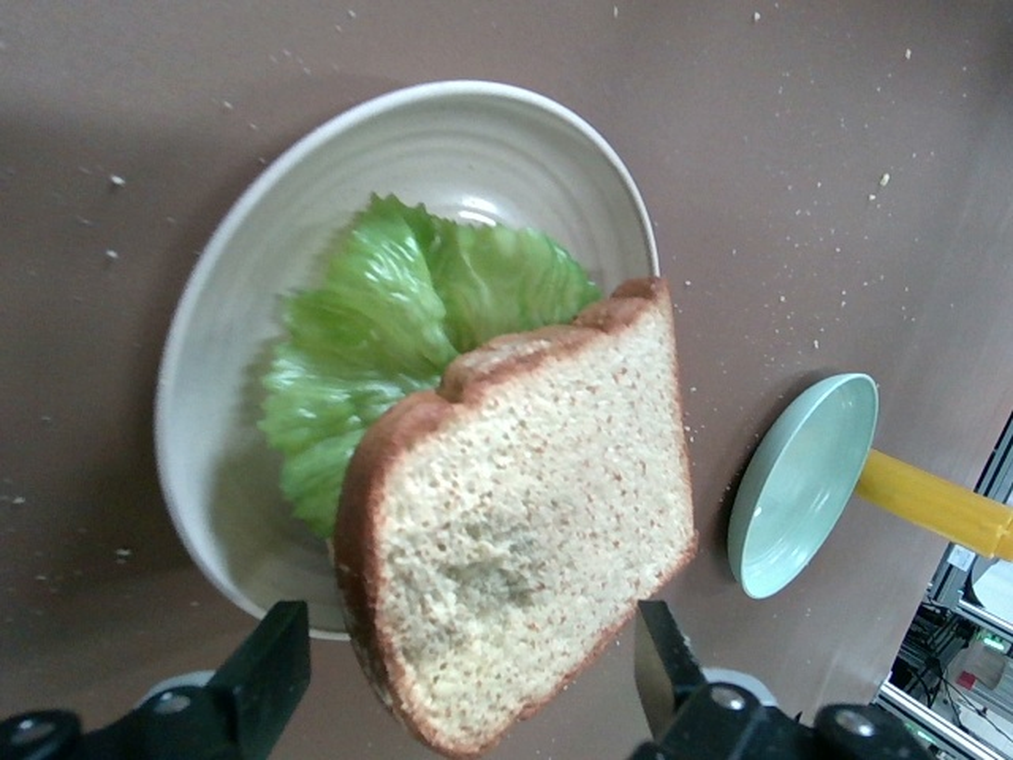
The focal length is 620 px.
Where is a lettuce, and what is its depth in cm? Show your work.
Pixel: (420, 285)
Endpoints: (268, 439), (506, 228)
Apparent size = sqrt((506 - 268)^2 + (439 - 228)^2) = 318 px
Actual size: about 9.7 cm
Distance = focal length * actual size / apparent size = 620 * 9.7 / 318 = 18.9 cm
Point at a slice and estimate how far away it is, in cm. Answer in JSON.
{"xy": [518, 499], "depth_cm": 17.3}
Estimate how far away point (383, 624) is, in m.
0.149
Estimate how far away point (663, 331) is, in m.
0.216
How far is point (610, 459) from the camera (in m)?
0.202
